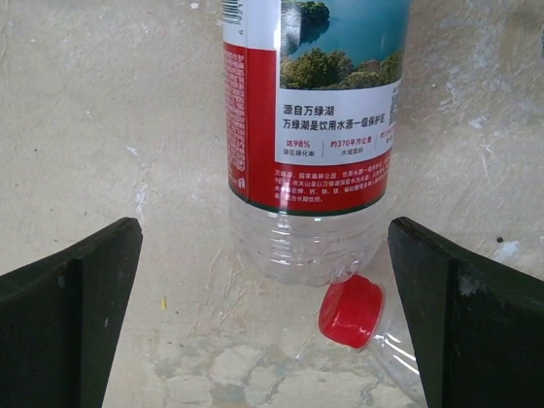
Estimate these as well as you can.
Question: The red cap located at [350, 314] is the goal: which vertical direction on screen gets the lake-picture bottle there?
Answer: down

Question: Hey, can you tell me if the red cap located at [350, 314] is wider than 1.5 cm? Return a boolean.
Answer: true

